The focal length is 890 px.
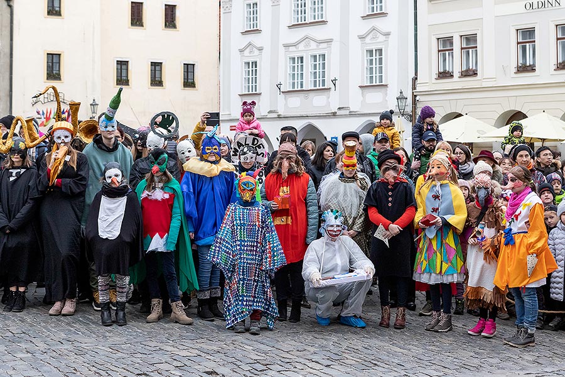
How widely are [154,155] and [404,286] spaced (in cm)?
310

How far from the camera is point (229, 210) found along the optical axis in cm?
959

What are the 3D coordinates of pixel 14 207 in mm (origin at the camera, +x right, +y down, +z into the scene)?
(-3141, 225, 10422)

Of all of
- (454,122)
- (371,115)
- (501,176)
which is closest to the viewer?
(501,176)

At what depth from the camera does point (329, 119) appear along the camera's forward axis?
115 ft

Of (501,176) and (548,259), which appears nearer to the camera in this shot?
(548,259)

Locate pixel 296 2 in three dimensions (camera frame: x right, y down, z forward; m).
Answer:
(0.57, -7.52, 35.91)

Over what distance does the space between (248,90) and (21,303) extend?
2820 centimetres

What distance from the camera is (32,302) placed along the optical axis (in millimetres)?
10953

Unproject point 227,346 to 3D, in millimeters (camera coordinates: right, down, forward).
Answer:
(-529, 1522, 8562)

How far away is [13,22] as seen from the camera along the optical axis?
4231 cm

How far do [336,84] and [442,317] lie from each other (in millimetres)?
25620

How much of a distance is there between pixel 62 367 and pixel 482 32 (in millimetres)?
24834

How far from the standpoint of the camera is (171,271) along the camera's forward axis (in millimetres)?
9820

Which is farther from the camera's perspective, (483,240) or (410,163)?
(410,163)

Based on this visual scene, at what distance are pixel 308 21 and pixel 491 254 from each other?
2714cm

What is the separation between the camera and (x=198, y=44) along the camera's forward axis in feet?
149

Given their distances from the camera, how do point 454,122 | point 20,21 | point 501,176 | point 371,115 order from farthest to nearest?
1. point 20,21
2. point 371,115
3. point 454,122
4. point 501,176

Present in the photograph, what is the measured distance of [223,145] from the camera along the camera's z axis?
10422 mm

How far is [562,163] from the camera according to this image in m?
12.9

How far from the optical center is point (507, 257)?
9.05 metres

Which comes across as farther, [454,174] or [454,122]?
[454,122]

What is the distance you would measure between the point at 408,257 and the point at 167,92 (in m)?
36.1
